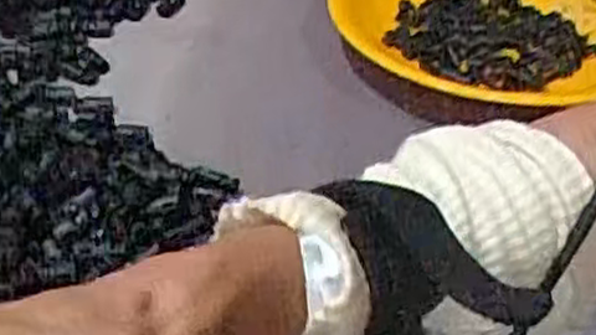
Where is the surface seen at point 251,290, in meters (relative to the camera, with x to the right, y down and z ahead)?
(-0.012, 0.030, 0.235)

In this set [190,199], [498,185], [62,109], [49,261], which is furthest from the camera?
[62,109]

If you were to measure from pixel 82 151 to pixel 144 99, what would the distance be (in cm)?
11.8

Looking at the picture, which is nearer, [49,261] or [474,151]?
[474,151]

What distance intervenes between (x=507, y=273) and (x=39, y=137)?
0.33 metres

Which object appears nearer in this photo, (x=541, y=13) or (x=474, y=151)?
(x=474, y=151)

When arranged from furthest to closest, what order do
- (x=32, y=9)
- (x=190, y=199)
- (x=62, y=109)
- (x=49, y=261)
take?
(x=32, y=9) → (x=62, y=109) → (x=190, y=199) → (x=49, y=261)

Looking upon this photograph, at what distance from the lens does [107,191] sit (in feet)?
1.70

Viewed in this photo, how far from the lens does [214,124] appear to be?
639mm

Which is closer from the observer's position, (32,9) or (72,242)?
(72,242)

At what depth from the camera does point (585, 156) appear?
33.6cm

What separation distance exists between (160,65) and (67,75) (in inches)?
2.98

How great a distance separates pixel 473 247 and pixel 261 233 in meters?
0.08

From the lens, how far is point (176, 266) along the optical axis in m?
0.23

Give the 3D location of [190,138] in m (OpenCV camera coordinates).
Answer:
(-0.073, -0.020, 0.630)

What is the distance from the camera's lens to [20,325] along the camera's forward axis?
0.632 ft

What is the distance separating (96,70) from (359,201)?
42.8 cm

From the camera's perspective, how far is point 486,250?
0.994 feet

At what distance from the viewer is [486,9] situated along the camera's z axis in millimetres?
750

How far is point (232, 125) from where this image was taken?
64.3 cm

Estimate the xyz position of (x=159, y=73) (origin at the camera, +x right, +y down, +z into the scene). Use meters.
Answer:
(-0.103, -0.070, 0.688)

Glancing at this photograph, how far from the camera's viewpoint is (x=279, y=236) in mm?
252

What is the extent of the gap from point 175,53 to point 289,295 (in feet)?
1.63
